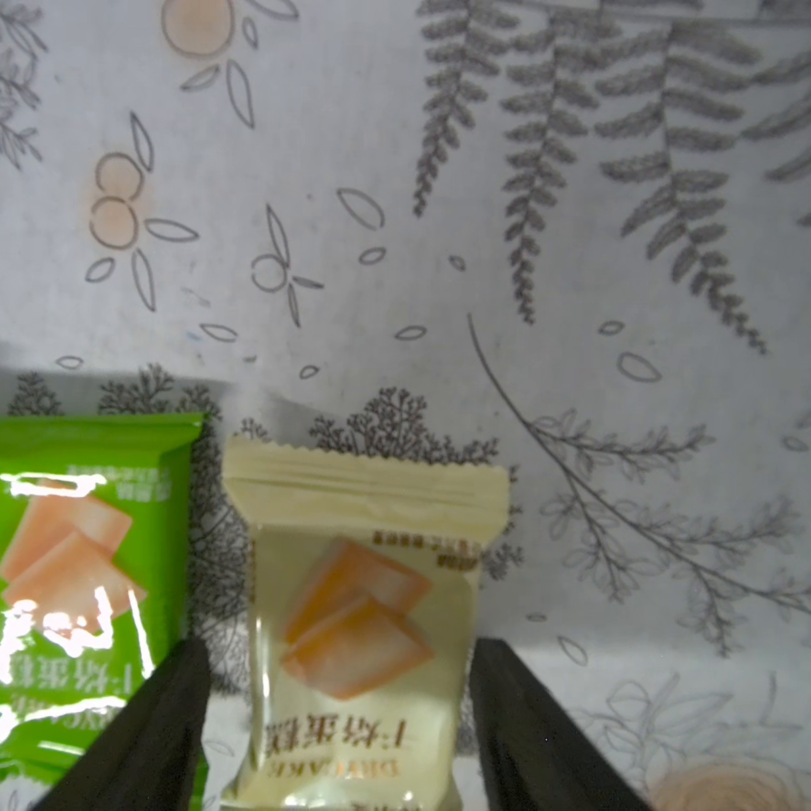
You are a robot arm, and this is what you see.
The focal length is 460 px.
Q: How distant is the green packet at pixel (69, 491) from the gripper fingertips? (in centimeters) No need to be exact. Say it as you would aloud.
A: Six centimetres
